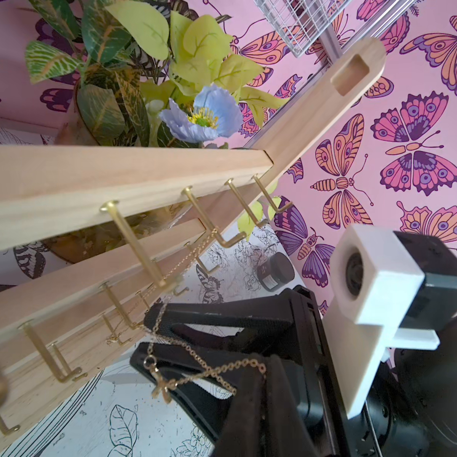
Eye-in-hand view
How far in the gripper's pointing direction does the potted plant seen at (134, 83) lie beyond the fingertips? 0.191 m along the approach axis.
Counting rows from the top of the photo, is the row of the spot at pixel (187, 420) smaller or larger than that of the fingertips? The row number is larger for the spot at pixel (187, 420).
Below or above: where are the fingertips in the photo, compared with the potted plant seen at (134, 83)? In the photo, the fingertips are below the potted plant seen at (134, 83).
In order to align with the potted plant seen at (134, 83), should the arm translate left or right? Left, as far as I can tell.
